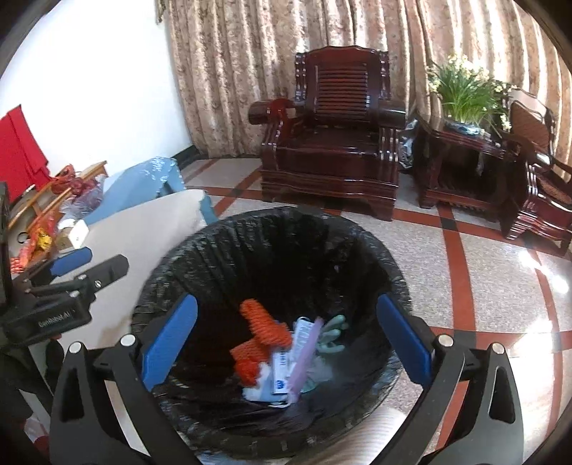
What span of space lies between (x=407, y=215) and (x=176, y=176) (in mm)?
1303

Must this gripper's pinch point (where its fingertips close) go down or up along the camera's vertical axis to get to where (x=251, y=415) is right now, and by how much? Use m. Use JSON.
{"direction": "down", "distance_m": 0.182}

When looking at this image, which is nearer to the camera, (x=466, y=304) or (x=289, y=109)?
(x=466, y=304)

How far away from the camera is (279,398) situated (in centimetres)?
33.1

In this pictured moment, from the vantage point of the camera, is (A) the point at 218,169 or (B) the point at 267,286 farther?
(A) the point at 218,169

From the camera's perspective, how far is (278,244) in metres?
0.36

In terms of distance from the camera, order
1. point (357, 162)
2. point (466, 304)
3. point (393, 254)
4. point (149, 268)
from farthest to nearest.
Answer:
1. point (357, 162)
2. point (393, 254)
3. point (466, 304)
4. point (149, 268)

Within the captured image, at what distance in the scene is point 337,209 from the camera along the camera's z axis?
122.9 cm

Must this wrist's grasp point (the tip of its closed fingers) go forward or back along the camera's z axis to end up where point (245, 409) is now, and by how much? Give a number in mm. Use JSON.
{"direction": "forward", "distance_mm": 85}

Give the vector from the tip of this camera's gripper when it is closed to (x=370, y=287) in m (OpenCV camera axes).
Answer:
(0.105, 0.031, 0.131)

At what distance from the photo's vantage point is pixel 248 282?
15.29 inches

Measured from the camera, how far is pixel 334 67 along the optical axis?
122.7 cm

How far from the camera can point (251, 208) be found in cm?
135.2

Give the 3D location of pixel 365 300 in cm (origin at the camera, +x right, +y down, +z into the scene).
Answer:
(10.5, 8.9, 27.3)

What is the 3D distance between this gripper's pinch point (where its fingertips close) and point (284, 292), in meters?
0.29

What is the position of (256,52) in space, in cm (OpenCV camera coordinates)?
(-27.3, -160.9, 143.0)

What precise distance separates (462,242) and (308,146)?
38.65 inches

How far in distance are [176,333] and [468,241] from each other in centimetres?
130.9

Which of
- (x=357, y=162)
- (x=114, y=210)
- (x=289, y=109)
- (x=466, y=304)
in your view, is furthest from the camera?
(x=289, y=109)

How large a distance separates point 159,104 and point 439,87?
2.56 metres

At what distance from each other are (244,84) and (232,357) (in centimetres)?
210.2

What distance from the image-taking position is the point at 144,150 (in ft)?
6.02

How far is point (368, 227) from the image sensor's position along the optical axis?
1.09m

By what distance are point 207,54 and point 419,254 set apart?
2438 mm

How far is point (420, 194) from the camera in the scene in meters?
1.17

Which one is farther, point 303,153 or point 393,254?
point 303,153

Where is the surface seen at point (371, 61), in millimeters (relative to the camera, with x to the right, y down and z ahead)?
(584, -1198, 1081)
